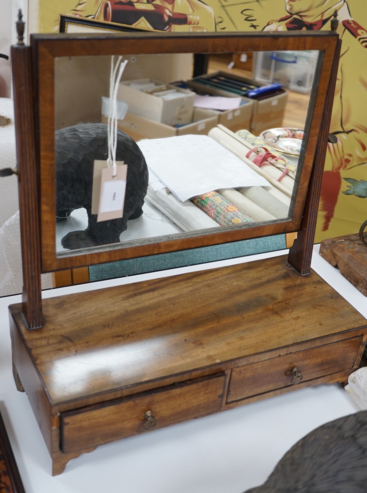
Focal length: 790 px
The distance between the lens and the mirror glass at <177, 144> is 112.7 cm.
The depth of the white tag string at <114, 116> is 104.0 cm.
The distance from the white tag string at <114, 116> to the mirror glass at <177, 144> is 12.2 cm.
The distance between the lens and the spot at pixel <105, 411> is 103.2 cm.
Seen from the camera, the spot at pixel <159, 156> lies at a depth of 113.0 cm.
From where the picture was taken, the spot at pixel <90, 66> is about 99.0 cm away.
